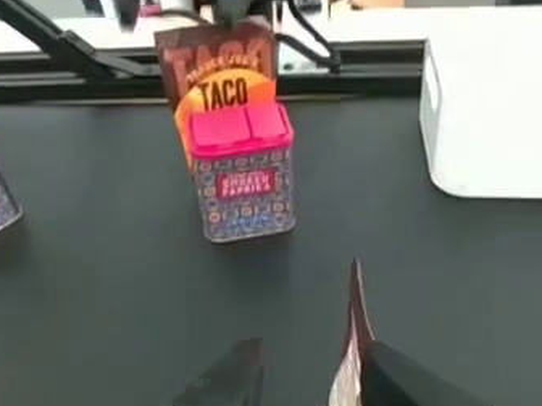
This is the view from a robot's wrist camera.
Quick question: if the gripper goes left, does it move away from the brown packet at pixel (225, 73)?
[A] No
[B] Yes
A

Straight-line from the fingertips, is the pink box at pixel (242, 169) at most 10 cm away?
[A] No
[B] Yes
A

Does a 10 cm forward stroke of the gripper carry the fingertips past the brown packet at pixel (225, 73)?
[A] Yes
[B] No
B

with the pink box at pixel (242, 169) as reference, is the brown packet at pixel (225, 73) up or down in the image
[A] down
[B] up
B

